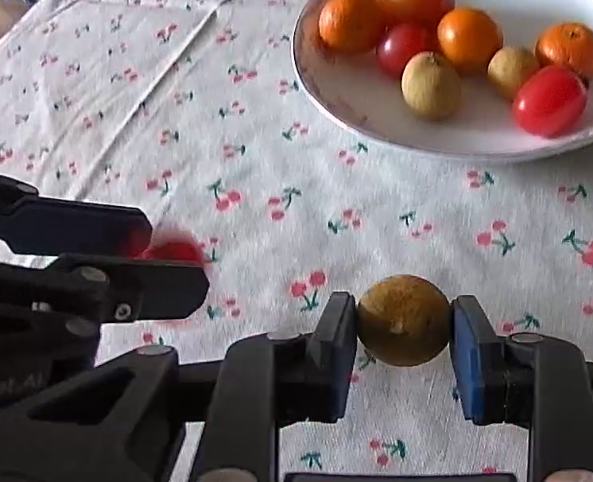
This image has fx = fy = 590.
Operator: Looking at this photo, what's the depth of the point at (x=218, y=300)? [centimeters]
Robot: About 23.7 centimeters.
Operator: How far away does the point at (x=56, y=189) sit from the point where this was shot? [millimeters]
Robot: About 295 millimeters.
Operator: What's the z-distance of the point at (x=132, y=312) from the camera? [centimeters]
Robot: About 16.1 centimeters.
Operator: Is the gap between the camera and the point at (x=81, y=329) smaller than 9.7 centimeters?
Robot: Nope.
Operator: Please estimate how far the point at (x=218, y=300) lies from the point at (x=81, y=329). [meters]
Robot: About 0.113 meters.
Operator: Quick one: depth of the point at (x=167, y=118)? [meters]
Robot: About 0.309 meters.
